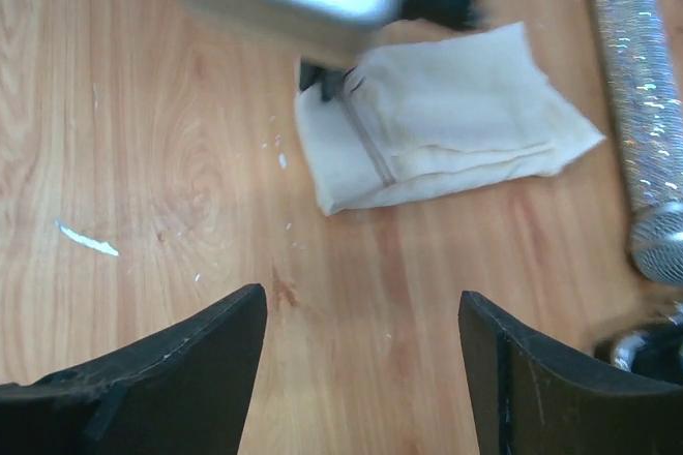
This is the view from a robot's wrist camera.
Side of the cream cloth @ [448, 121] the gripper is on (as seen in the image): left
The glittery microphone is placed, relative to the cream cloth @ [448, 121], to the right in this shot.
